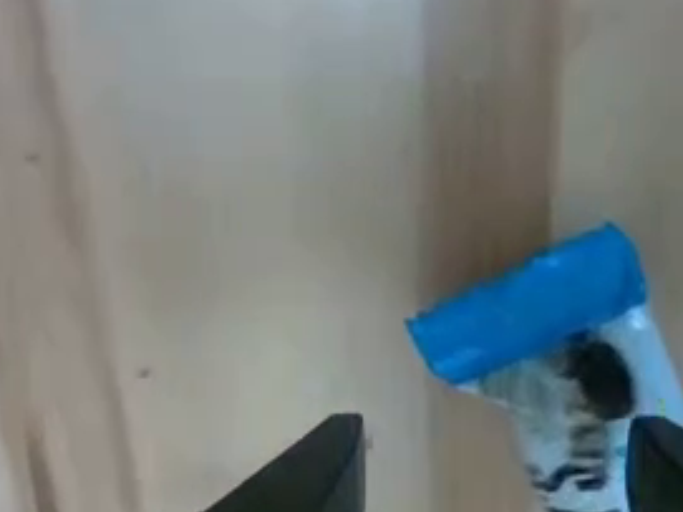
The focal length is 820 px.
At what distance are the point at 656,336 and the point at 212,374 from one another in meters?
0.072

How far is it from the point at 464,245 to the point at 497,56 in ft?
0.090

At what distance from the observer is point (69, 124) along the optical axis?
131mm

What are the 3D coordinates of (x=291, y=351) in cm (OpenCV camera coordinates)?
(-0.8, 1.6, 13.5)

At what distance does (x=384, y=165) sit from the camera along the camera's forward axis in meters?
0.121

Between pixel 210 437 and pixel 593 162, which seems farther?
pixel 210 437

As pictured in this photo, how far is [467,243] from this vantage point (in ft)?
0.399

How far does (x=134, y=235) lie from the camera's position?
0.135m

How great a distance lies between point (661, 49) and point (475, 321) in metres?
0.044

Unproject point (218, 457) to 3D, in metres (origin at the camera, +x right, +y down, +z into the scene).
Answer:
(-0.021, 0.036, 0.146)

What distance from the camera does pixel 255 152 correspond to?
125 mm

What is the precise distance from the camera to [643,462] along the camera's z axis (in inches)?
3.61

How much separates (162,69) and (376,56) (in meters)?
0.032

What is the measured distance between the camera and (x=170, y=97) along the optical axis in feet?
0.412

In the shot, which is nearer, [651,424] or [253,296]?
[651,424]

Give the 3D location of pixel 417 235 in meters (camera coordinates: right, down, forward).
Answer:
(0.012, -0.003, 0.123)

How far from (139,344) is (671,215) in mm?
88

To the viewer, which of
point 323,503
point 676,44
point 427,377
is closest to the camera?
point 323,503

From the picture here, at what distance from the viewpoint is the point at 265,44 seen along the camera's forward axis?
11.9cm

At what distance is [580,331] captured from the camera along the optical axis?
10.9 cm

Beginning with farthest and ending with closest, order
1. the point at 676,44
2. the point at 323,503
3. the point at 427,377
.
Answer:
the point at 427,377, the point at 676,44, the point at 323,503

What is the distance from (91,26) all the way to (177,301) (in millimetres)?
43

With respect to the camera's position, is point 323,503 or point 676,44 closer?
point 323,503
